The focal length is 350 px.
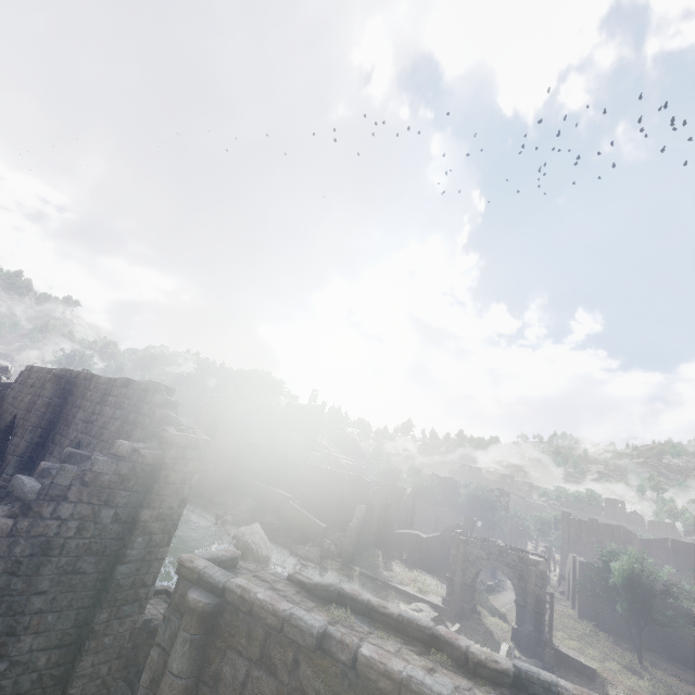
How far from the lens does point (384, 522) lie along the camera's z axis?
146 ft

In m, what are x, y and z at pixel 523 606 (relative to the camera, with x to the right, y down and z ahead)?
(14.15, 20.76, 27.86)

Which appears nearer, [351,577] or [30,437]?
[30,437]

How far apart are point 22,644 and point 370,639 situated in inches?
329

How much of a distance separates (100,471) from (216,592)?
505 cm

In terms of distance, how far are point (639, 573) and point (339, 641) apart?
39.5 meters

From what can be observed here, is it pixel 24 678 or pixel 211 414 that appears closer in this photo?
pixel 24 678

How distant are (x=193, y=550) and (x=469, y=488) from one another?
5321 centimetres

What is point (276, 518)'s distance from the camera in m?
41.3

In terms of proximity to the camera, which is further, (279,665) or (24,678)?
(24,678)

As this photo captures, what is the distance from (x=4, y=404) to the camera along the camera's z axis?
20.3 meters

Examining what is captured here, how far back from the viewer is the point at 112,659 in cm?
943

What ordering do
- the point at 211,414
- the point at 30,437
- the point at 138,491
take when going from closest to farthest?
the point at 138,491 < the point at 30,437 < the point at 211,414

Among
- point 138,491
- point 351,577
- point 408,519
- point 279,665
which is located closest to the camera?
point 279,665

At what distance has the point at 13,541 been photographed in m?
7.97

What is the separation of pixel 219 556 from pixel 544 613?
30894 millimetres

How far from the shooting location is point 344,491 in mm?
49500

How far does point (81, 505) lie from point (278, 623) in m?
6.51

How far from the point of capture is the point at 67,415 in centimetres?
1556

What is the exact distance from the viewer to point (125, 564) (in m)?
9.62

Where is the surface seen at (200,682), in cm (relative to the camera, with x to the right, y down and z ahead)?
(-261, 593, 615)

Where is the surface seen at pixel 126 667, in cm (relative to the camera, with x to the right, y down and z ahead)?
(-634, 918, 998)

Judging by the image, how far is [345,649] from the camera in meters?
5.45
